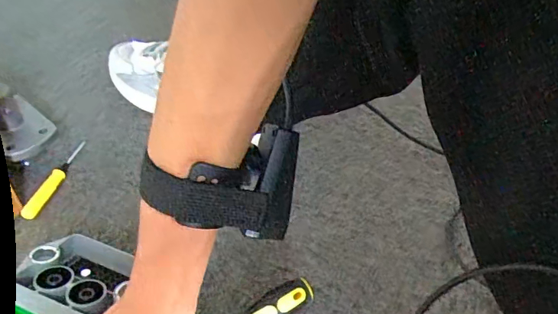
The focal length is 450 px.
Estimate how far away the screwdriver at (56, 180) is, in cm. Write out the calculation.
Opposite edges: (85, 141), (24, 218)
Real size parallel to the image plane ~ 12.2 cm
Size in pixels = sqrt((85 - 24)**2 + (218 - 141)**2) = 98 px
Depth = focal length * real size / size in pixels = 450 * 12.2 / 98 = 56.0 cm
